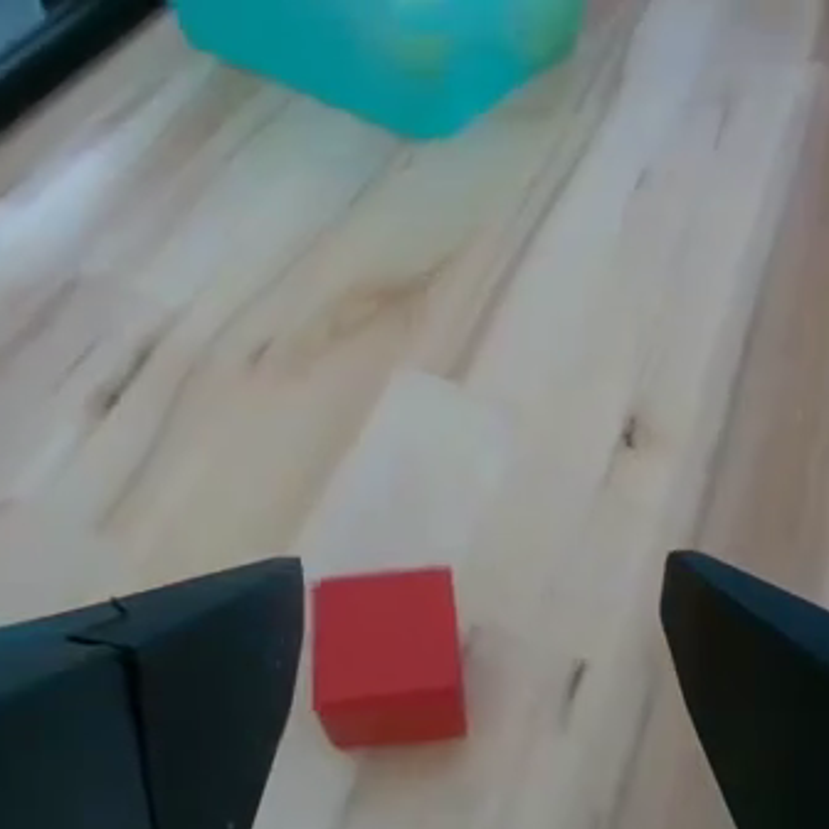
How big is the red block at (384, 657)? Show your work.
Actual span ≈ 3.8 cm
Edge pixels: (377, 575), (393, 745)
Apparent span = √((393 − 377)² + (745 − 575)²) = 171 px
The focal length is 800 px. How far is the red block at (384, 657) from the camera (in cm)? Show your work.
Distance from the camera = focal length × actual span / apparent span = 800 × 3.8 / 171 = 17.8 cm
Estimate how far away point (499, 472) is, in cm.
22.4
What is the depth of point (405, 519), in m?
0.22
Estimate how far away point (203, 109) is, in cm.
35.2
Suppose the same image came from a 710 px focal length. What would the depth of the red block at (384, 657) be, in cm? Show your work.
Distance from the camera = focal length × actual span / apparent span = 710 × 3.8 / 171 = 15.8 cm
